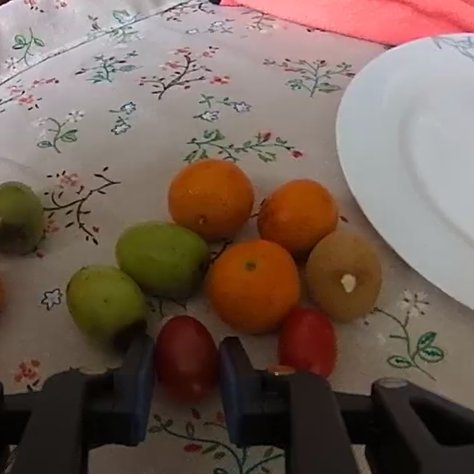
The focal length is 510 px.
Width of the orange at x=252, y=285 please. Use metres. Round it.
It measures about 0.03 m.
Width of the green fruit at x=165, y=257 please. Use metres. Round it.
It measures about 0.03 m.
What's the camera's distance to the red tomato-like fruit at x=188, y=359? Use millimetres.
Estimated at 137 mm.
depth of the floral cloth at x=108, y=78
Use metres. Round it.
Close to 0.30 m.
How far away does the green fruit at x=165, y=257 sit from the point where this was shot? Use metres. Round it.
I'd estimate 0.18 m.
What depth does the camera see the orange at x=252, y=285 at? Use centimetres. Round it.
17 cm or so.
